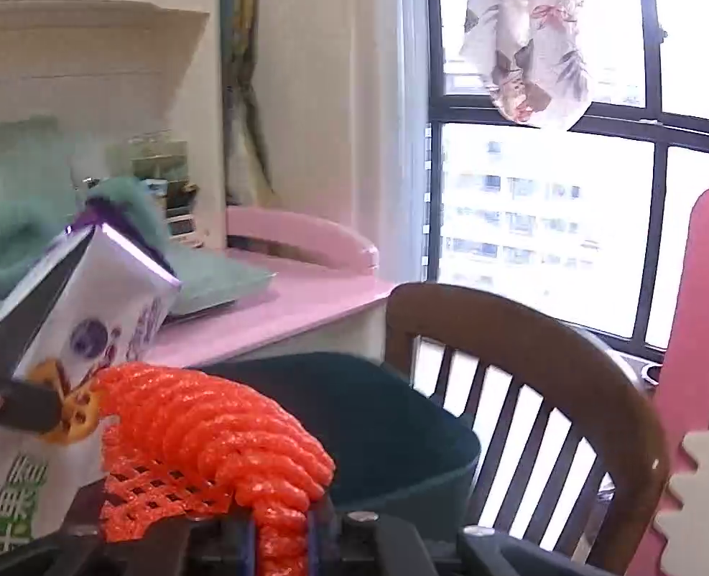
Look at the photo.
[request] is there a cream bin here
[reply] Nope.
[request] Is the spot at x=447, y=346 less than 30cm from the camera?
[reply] Nope.
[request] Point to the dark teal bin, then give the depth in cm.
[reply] x=388, y=432, 46.4cm
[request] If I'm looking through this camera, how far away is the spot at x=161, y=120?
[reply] Estimated at 95.5cm.
